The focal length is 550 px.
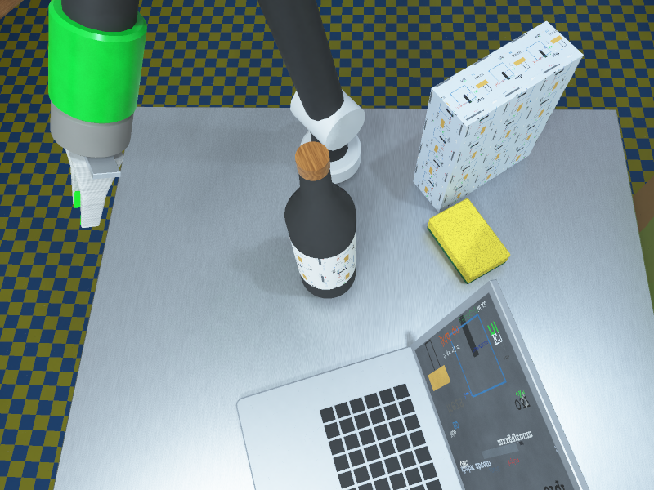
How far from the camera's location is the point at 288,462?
2.162 ft

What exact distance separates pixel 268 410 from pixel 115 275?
0.29 meters

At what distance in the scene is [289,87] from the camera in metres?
1.77

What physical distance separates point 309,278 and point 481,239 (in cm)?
23.7

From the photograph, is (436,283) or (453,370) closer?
(453,370)

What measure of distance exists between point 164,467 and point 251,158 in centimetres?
44.1

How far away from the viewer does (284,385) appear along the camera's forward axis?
2.275 ft

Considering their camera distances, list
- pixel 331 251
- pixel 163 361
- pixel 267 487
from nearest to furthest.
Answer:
pixel 331 251
pixel 267 487
pixel 163 361

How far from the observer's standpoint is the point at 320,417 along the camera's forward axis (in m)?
0.68

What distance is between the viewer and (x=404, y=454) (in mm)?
655

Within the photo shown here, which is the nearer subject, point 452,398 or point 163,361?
point 452,398

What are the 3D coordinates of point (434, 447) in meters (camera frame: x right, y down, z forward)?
(0.127, 0.240, 0.658)

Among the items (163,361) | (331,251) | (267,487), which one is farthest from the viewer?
(163,361)

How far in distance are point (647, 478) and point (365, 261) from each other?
1.386ft

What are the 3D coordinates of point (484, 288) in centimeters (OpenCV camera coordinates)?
(15.0, 4.2, 53.0)

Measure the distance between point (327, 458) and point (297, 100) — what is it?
1.449 ft

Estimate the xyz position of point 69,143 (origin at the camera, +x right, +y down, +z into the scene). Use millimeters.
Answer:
(-212, -84, 455)

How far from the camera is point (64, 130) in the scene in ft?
1.47

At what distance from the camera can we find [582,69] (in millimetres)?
1747

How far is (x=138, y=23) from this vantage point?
41.7 centimetres

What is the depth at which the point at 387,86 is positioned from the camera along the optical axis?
175.8cm

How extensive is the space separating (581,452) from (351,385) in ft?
0.93
